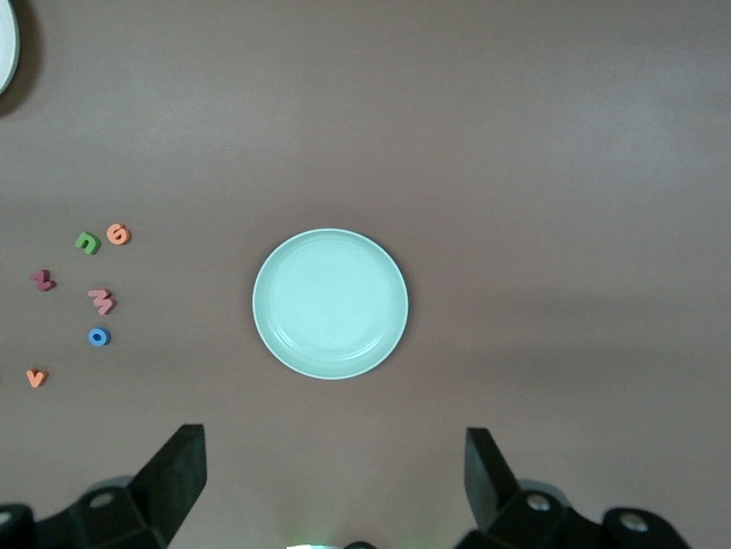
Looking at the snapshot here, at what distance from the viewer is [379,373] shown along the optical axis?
60.9 cm

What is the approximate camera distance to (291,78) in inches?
21.15

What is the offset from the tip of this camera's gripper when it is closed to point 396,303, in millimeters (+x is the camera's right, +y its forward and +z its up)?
(48, 409, 24)

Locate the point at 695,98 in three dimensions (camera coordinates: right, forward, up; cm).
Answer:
(39.6, 53.1, 21.5)

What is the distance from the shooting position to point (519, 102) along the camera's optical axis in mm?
536

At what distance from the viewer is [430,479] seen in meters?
0.639

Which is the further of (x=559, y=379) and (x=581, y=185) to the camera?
(x=559, y=379)

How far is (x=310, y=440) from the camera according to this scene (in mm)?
632

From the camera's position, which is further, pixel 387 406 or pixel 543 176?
pixel 387 406

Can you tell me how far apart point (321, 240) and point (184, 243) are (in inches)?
7.22

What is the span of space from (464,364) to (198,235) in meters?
0.395

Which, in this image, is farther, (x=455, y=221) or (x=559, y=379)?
(x=559, y=379)

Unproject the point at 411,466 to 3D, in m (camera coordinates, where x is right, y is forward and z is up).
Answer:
(0.063, 0.636, -0.274)

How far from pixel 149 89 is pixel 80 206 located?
0.177 m

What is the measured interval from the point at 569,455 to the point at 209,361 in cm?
52.6

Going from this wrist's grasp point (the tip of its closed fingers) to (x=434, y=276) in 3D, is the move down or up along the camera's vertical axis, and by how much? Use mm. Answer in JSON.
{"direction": "up", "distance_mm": 60}

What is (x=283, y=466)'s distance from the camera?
64.1 cm

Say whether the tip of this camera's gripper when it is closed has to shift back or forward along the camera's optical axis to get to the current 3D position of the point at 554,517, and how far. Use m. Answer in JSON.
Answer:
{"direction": "back", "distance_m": 0.065}

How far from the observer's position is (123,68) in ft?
1.770

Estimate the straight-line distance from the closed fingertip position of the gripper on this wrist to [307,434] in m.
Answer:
0.500

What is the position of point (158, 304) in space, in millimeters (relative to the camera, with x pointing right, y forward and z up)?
(-285, 597, -39)

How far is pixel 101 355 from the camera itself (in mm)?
614

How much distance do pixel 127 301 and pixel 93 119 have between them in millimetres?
237

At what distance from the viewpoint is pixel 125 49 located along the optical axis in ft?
1.757

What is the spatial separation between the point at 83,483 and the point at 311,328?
1.406 feet
